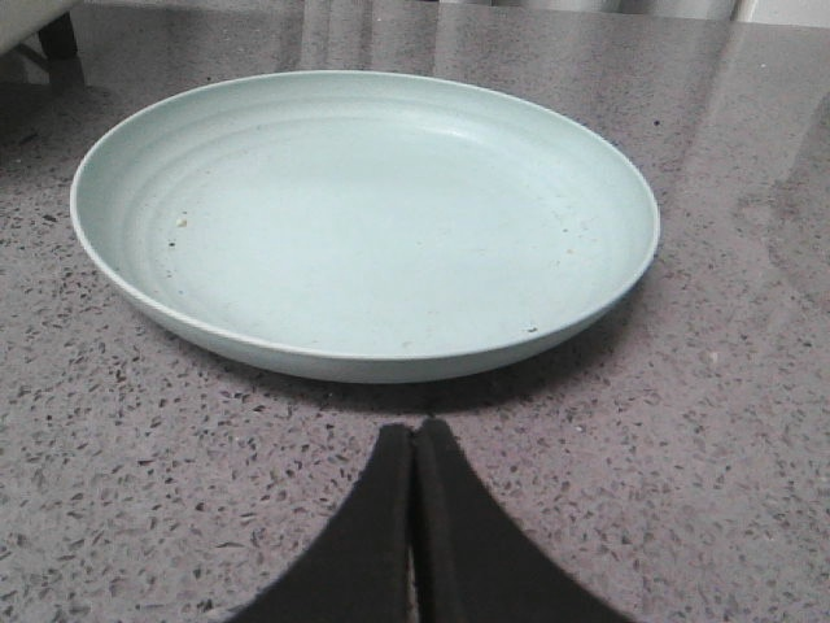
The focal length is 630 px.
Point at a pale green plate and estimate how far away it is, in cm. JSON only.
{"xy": [365, 214], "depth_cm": 25.9}
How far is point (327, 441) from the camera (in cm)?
17.4
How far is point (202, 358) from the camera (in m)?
0.194
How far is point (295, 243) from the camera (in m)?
0.239
